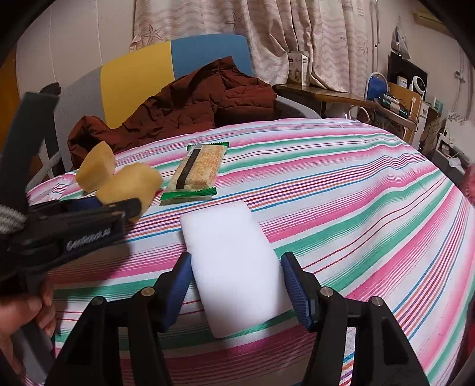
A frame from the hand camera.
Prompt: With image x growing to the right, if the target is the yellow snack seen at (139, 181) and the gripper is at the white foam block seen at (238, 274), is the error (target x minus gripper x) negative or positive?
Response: negative

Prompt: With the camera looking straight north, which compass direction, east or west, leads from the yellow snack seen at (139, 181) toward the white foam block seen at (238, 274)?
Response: east

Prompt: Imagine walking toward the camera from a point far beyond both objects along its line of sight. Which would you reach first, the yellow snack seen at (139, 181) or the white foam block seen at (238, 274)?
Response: the yellow snack

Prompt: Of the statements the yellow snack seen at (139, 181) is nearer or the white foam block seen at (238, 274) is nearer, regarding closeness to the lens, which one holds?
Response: the white foam block is nearer

